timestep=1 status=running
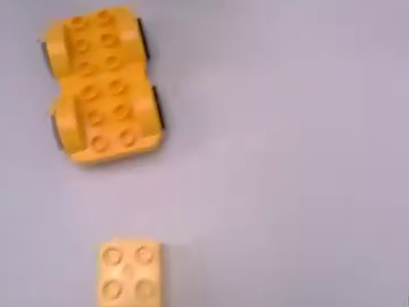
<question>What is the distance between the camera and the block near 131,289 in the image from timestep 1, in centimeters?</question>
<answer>22.5 cm.</answer>
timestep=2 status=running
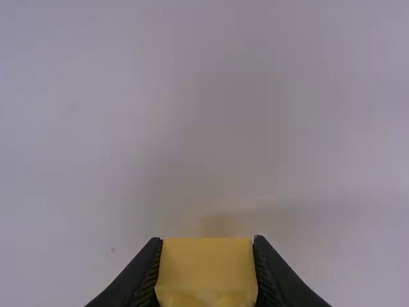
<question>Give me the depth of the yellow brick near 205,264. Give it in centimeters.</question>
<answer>8.2 cm.</answer>
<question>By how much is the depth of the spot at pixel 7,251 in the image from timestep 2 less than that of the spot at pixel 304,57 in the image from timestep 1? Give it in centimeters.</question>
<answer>16.5 cm.</answer>
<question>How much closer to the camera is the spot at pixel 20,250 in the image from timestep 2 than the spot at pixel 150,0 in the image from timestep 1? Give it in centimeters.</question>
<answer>17.7 cm.</answer>
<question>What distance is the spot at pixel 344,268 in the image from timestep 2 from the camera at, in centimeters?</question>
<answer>11.8 cm.</answer>
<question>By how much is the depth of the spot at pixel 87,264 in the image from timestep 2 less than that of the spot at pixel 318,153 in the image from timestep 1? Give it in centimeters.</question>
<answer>14.6 cm.</answer>
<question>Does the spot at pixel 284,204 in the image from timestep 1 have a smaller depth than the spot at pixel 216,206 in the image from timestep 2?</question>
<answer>No.</answer>
